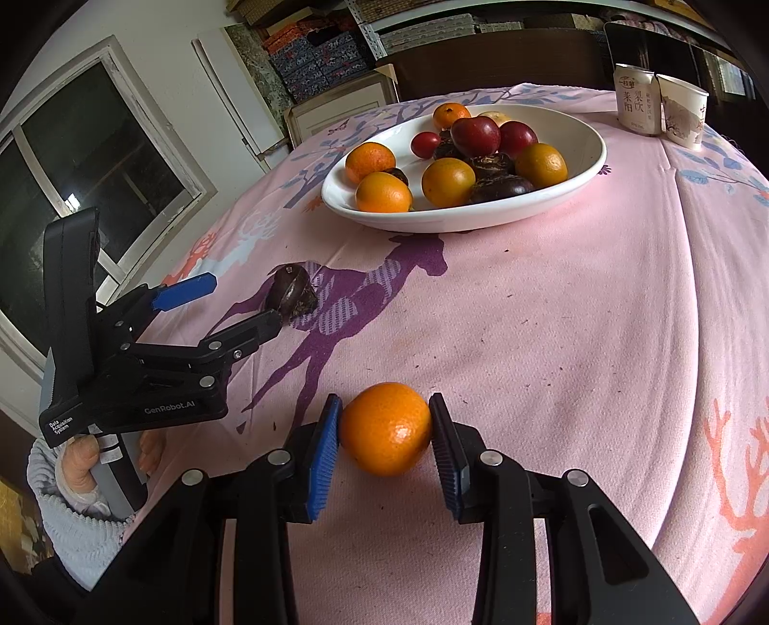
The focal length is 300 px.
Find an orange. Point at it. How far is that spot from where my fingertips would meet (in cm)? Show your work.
Where the fingertips would meet: pixel (389, 409), depth ≈ 12.9 cm
Orange: pixel (386, 428), depth ≈ 9.8 cm
Forward = object depth - fingertip depth = 9.8 - 12.9 = -3.1 cm
Right of the fingertips ≈ -0.1 cm
Down from the fingertips ≈ -0.2 cm
Straight-line distance = √(forward² + right² + down²) = √((-3.1)² + (-0.1)² + (-0.2)²) = 3.1 cm
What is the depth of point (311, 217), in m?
0.294
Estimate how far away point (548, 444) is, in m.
0.098
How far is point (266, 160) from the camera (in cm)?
127.8
